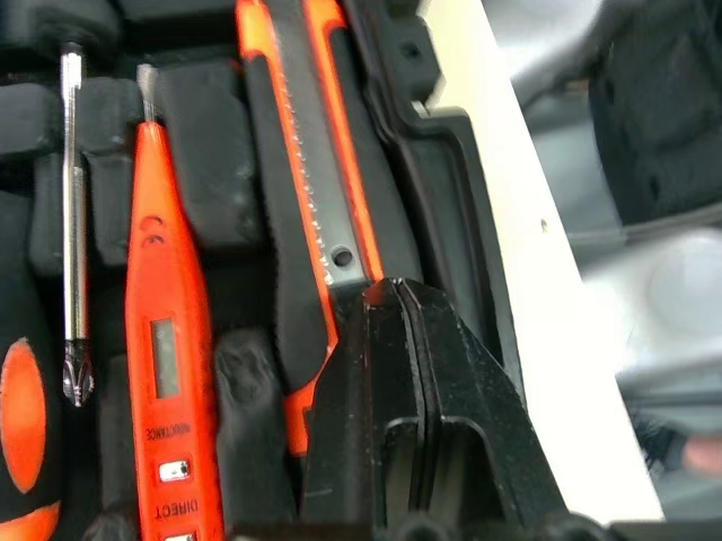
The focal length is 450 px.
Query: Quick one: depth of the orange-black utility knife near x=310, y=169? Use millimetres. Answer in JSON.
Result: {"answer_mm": 106}
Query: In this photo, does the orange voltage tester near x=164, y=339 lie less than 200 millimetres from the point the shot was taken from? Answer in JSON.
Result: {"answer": true}
